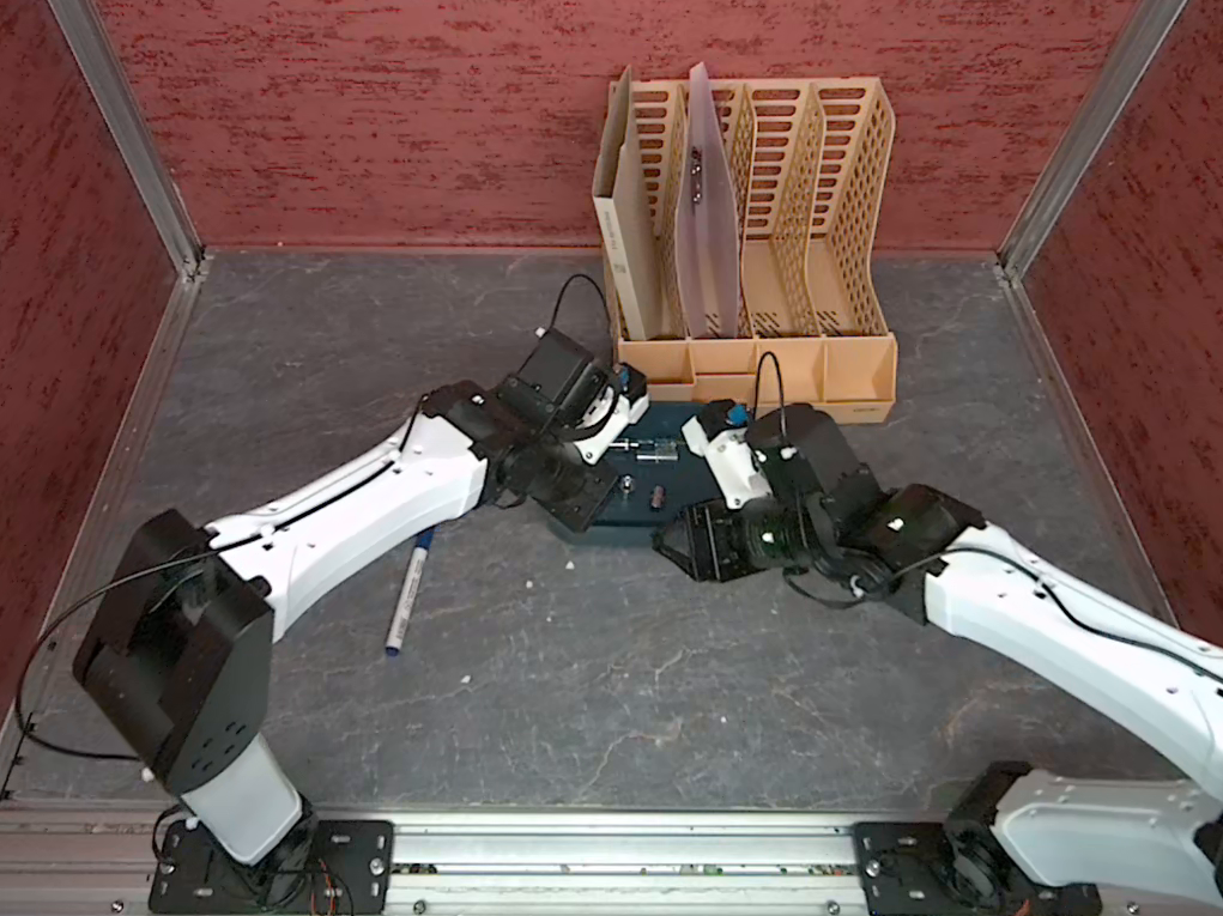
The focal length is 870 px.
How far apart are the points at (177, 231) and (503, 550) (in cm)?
66.4
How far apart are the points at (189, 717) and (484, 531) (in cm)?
53.4
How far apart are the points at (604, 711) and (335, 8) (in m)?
0.803
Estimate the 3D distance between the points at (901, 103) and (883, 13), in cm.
13.5
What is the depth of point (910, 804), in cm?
79.5
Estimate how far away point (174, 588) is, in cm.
48.7
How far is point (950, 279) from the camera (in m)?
1.214
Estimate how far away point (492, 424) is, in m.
0.609
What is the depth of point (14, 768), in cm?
82.5
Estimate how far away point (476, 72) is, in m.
1.039
